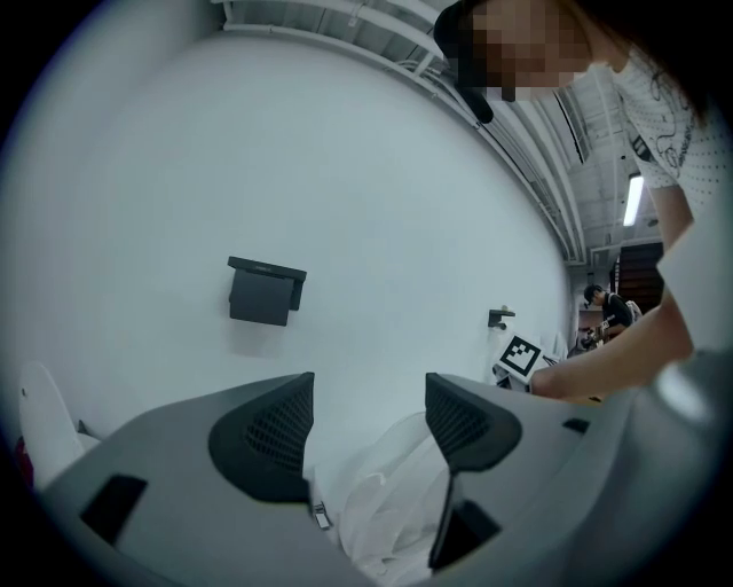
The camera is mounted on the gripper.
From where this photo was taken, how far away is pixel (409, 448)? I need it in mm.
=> 280 millimeters.
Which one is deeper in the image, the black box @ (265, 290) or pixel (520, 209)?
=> Pixel (520, 209).
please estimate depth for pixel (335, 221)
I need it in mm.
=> 514 millimeters.
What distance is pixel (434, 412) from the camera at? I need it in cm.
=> 7.9 centimeters.
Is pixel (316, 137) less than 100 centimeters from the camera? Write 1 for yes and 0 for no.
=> 1
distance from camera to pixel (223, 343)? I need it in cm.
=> 37.5 centimeters.
